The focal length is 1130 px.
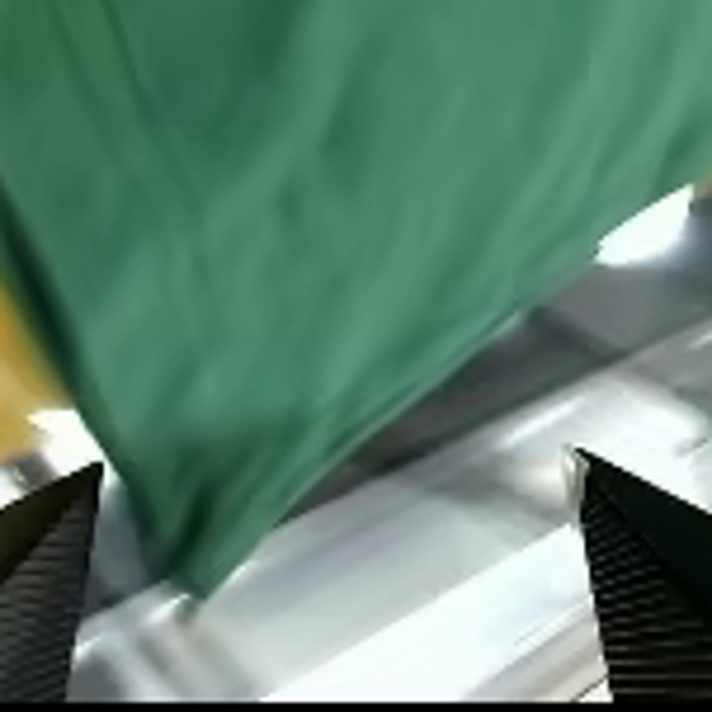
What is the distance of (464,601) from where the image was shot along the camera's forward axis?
0.293m

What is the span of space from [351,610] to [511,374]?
0.223ft

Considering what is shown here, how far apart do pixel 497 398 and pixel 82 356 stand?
0.112m

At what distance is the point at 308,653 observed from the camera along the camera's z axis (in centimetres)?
26.1

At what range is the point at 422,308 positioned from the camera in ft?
0.812

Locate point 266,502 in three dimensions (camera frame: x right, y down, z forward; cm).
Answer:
(-1.9, 3.1, 24.2)

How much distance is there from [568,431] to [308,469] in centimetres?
8.3

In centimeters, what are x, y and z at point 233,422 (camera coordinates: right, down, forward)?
(-2.5, 1.3, 22.7)

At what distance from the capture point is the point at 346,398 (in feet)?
0.799

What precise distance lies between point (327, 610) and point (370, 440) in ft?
0.136

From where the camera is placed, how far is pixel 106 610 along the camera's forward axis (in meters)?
0.225

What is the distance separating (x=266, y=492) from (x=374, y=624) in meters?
0.053

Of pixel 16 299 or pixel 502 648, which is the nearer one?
pixel 16 299

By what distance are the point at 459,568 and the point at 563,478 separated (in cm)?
3.9

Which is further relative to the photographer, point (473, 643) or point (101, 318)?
point (473, 643)

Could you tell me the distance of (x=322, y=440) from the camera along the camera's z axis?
24.4 centimetres

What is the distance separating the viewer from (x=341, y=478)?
25.1 centimetres

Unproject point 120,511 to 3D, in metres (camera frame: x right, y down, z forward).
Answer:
(-0.045, 0.030, 0.217)

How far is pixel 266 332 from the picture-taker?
0.729 ft

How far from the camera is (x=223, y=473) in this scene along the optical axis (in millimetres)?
231
